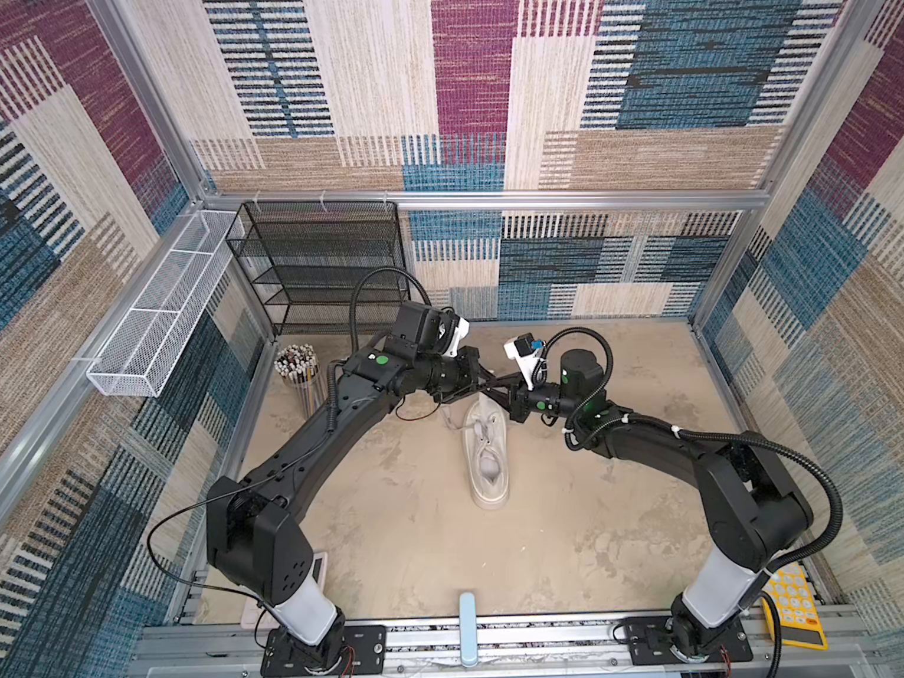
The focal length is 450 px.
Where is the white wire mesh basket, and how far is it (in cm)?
(144, 346), 73.0 cm
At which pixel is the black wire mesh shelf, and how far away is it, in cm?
(307, 263), 109.9 cm
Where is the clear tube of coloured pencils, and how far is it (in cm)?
(292, 362), 90.6 cm
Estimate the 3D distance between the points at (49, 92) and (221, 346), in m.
0.537
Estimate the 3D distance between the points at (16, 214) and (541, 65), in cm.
80.2
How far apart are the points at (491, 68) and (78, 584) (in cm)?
104.2
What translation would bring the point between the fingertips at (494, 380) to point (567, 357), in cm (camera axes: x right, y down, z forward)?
11.6, -4.0, -5.4
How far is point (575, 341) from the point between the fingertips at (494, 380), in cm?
15.2
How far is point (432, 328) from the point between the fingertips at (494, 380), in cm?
19.2
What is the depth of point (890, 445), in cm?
70.5
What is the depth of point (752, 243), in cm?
103.1
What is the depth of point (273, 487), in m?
0.453
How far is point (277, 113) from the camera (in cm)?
82.6
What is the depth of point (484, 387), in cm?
74.0
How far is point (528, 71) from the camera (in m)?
0.781
